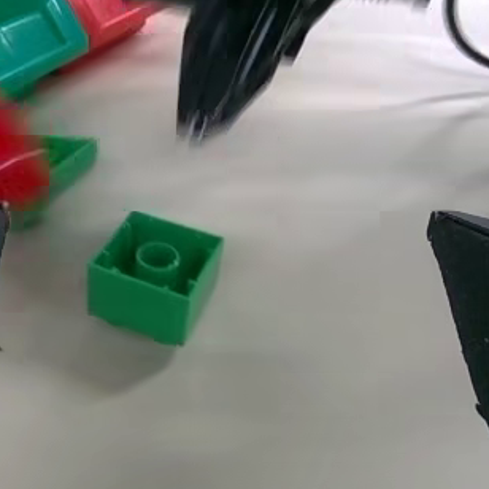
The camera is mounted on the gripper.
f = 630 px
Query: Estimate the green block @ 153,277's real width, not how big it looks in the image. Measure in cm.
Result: 3.5
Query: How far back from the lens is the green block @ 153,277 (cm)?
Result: 17.8
